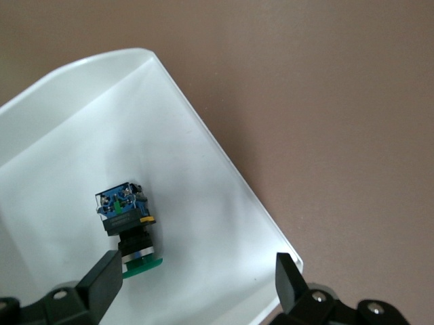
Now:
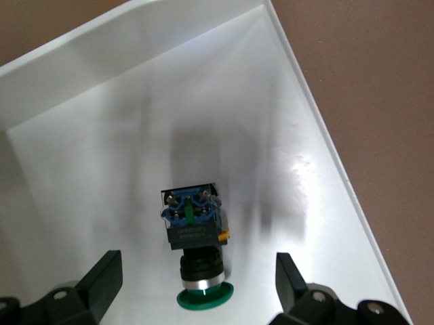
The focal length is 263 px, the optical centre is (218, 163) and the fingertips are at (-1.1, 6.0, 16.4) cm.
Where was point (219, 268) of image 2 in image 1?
[148, 243]
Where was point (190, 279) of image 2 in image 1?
[125, 253]
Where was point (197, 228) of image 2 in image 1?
[124, 215]
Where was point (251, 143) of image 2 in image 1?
[161, 152]
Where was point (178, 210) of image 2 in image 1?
[110, 206]
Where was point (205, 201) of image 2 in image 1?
[127, 195]
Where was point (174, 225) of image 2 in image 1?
[108, 217]
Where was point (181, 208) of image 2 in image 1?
[111, 204]
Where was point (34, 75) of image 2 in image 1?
out of view
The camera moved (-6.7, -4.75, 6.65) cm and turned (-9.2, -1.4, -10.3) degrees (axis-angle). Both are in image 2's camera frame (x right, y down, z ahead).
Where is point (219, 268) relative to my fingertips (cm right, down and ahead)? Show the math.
Same point in image 1: (148, 243)
Lens distortion: small
With the camera's turn undone = (148, 243) rotated by (9.2, 1.4, 10.3) degrees = (148, 186)
Shift in y = 186 - 268 = -82 px
Pixels from centre = 186 - 163 = 23 px
Depth = (focal length × move down - pixels from centre × move ahead) / shift = (263 × (-4.75) - 23 × 6.65) / (-82) = (-1249.25 - 152.95) / (-82) = -1402.2 / (-82) = 17.1 cm
Right of the camera = (x - centre x) × depth / focal length = (219 - 218) × 17.1 / 263 = 0.1 cm
Down from the camera = (y - centre y) × depth / focal length = (268 - 163) × 17.1 / 263 = 6.8 cm
From the fingertips = (right, down, depth) - fingertips = (0.1, 6.8, 17.1) - (-1.1, 6.0, 16.4) = (1.2, 0.8, 0.7) cm
Between the fingers? maybe
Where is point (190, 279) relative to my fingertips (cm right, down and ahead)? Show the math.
Same point in image 1: (125, 253)
Lens distortion: small
With the camera's turn undone = (125, 253) rotated by (9.2, 1.4, 10.3) degrees = (125, 191)
Shift in y = 191 - 279 = -88 px
Pixels from centre = 191 - 163 = 28 px
Depth = (focal length × move down - pixels from centre × move ahead) / shift = (263 × (-4.75) - 28 × 6.65) / (-88) = (-1249.25 - 186.2) / (-88) = -1435.45 / (-88) = 16.3 cm
Right of the camera = (x - centre x) × depth / focal length = (190 - 218) × 16.3 / 263 = -1.7 cm
Down from the camera = (y - centre y) × depth / focal length = (279 - 163) × 16.3 / 263 = 7.2 cm
From the fingertips = (right, down, depth) - fingertips = (-1.7, 7.2, 16.3) - (-1.1, 6.0, 16.4) = (-0.6, 1.2, -0.1) cm
Between the fingers? maybe
